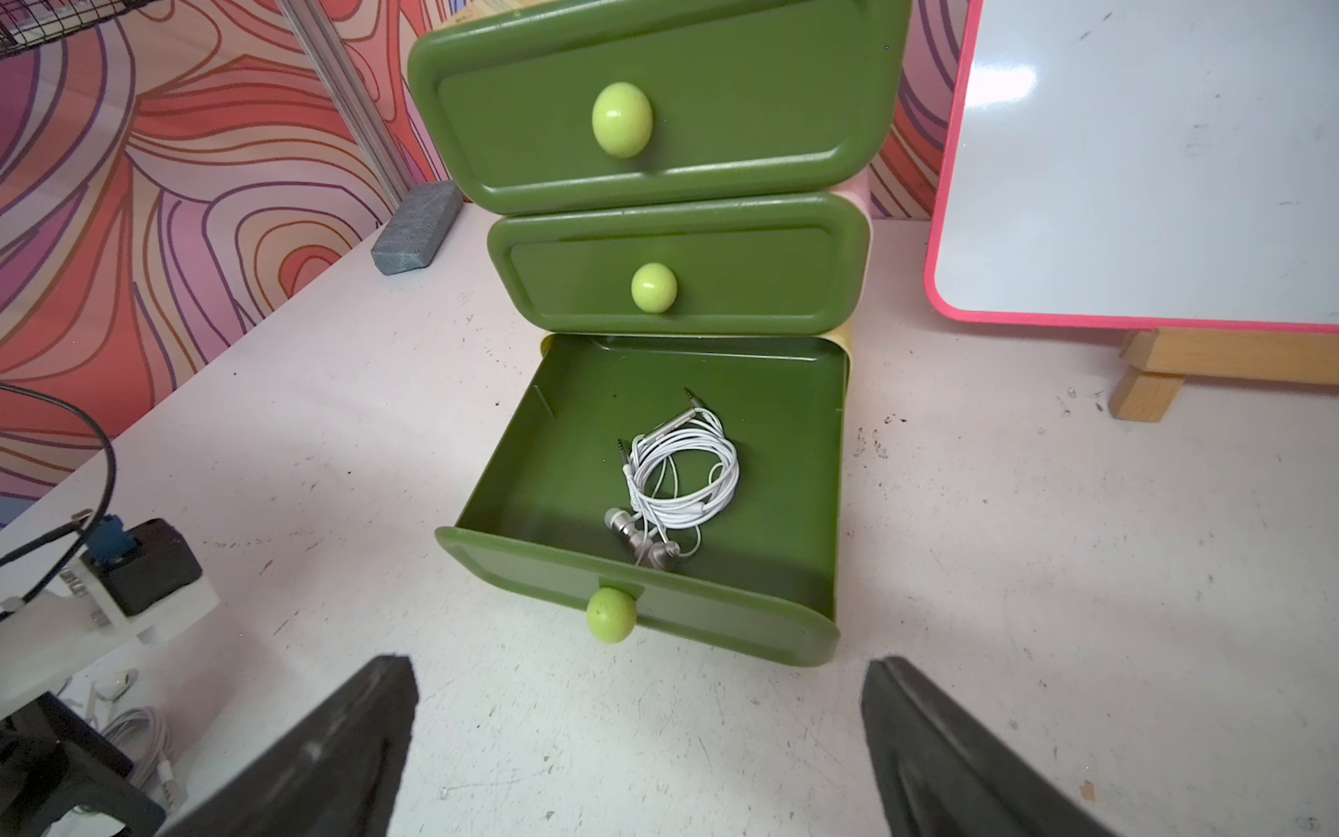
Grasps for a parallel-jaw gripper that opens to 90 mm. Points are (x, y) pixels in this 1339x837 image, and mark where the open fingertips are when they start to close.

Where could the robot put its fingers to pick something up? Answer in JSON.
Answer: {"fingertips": [[595, 672], [640, 559]]}

